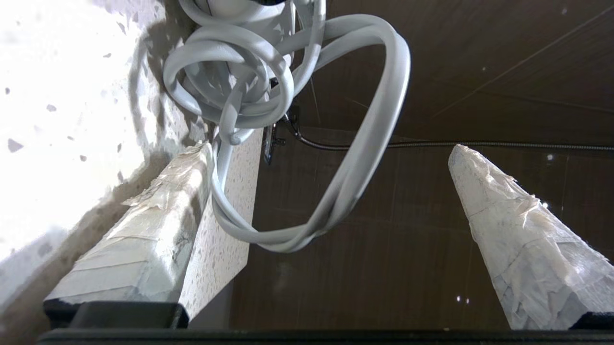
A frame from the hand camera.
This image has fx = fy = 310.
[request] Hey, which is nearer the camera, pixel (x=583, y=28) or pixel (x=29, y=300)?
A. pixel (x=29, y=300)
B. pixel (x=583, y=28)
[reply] A
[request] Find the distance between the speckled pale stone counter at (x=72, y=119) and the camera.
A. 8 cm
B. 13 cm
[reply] A
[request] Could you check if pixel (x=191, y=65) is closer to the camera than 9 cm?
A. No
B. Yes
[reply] A
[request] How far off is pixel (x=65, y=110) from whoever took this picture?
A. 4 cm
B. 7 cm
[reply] B
